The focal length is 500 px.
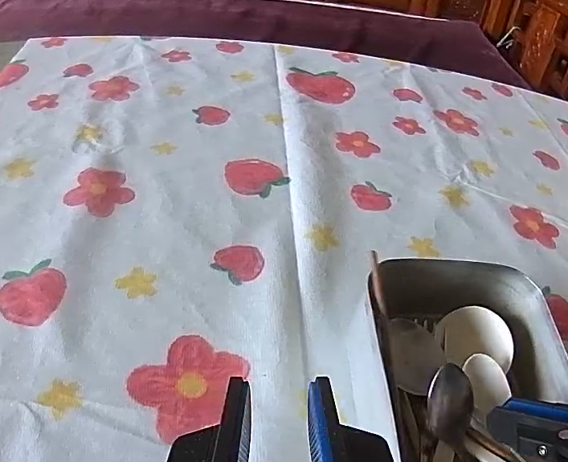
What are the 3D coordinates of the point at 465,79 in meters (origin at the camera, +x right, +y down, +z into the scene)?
(0.253, -0.215, 0.639)

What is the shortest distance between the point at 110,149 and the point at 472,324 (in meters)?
0.321

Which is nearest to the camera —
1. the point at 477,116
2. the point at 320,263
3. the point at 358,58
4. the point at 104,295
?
the point at 104,295

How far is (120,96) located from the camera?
0.476 meters

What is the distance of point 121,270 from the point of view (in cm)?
31.7

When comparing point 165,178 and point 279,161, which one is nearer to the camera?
point 165,178

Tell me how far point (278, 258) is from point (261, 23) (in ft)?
2.486

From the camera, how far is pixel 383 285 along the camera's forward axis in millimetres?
283

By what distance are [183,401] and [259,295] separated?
90 millimetres

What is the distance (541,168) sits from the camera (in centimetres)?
50.2

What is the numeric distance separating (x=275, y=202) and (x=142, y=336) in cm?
15.5

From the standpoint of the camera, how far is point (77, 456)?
0.223 m

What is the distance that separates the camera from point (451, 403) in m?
0.229

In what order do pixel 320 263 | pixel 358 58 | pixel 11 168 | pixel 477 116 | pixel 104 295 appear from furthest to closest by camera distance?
pixel 358 58 → pixel 477 116 → pixel 11 168 → pixel 320 263 → pixel 104 295

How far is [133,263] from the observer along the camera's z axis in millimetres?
324

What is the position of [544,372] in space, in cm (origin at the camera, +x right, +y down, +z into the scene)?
(16.2, 8.5, 26.7)

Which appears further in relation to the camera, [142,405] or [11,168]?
[11,168]

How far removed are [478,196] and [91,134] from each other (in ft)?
1.185

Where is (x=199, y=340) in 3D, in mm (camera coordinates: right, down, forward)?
(-51, 65, 289)

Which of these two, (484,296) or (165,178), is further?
(165,178)

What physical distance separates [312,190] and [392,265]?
0.136 m

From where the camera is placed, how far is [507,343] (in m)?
0.275

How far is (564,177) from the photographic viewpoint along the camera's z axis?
1.640ft
